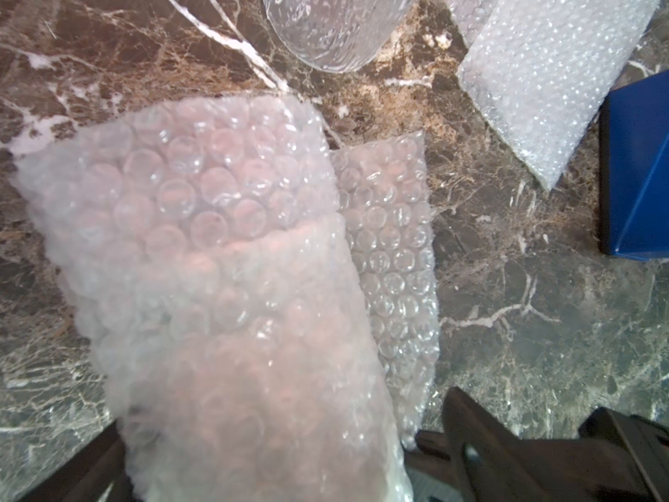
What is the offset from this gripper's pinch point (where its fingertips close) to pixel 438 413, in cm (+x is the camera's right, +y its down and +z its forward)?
(8.3, 5.9, 11.4)

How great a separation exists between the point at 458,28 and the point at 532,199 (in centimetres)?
14.5

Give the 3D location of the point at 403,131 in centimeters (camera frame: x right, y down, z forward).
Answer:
(4.8, -7.9, 20.4)

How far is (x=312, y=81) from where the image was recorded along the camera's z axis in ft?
0.571

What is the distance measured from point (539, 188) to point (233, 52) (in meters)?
0.266

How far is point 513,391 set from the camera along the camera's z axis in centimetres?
24.5

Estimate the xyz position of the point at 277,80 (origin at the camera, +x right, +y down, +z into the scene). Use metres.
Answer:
(-0.035, -0.096, 0.164)

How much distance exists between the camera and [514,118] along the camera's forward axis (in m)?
0.242

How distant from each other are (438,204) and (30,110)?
0.239m

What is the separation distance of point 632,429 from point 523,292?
14.3 centimetres

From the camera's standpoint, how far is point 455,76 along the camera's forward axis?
22.7 centimetres

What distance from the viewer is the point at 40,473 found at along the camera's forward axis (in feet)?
0.368

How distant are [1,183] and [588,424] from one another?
10.57 inches

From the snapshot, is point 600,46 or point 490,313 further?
point 600,46

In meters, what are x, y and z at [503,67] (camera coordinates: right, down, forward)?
(0.132, -0.136, 0.235)

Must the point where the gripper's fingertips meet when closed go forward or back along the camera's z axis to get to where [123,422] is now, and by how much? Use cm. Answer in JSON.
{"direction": "back", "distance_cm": 2.4}

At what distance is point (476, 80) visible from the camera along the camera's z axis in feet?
0.745

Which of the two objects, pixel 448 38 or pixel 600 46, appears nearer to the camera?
pixel 448 38

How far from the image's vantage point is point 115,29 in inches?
5.01

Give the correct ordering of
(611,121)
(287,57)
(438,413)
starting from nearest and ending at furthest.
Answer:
(287,57), (438,413), (611,121)

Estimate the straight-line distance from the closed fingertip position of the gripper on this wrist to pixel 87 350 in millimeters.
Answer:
108

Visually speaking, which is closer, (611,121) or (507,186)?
(507,186)

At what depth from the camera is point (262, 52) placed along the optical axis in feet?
0.526

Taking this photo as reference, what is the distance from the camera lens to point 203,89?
0.477 ft

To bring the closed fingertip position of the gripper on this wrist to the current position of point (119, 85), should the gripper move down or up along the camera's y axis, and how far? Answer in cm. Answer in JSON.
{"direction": "up", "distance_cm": 12.6}

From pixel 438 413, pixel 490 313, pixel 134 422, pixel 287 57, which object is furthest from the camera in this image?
pixel 490 313

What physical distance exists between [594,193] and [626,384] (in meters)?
0.178
